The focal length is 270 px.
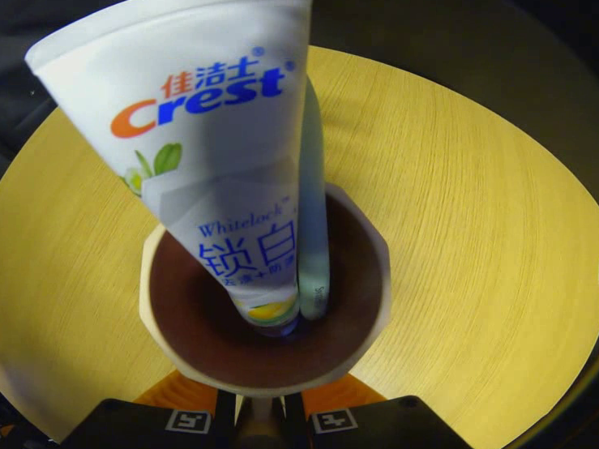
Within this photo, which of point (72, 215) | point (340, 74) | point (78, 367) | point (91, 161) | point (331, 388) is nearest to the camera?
point (331, 388)

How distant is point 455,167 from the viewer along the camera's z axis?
21.8 cm

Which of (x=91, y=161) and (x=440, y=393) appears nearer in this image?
(x=440, y=393)

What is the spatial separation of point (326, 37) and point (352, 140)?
0.210 meters

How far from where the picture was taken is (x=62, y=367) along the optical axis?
0.133 metres

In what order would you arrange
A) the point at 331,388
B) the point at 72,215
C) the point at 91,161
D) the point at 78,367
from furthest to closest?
the point at 91,161 > the point at 72,215 > the point at 78,367 > the point at 331,388

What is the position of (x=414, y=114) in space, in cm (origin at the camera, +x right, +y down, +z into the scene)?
(12.9, -13.2, 24.0)

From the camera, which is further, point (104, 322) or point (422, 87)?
point (422, 87)

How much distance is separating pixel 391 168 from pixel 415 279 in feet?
0.344

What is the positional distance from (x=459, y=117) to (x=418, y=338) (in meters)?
0.268

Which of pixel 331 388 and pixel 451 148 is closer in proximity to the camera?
pixel 331 388

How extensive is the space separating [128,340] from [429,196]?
28.1cm

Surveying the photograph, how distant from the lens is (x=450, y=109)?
24.8 centimetres

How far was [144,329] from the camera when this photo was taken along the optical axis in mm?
159

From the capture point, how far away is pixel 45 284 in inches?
6.39

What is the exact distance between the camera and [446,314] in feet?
0.560

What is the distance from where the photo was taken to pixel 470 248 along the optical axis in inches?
7.48

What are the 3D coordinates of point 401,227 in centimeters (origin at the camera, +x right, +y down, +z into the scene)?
(8.1, 0.2, 19.5)

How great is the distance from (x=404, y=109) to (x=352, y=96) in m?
0.057

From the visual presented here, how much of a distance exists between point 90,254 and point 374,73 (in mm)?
382

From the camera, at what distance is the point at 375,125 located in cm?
23.1

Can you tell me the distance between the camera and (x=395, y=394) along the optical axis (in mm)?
150

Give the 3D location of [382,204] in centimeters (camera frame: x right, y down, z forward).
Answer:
(6.7, -1.8, 20.1)
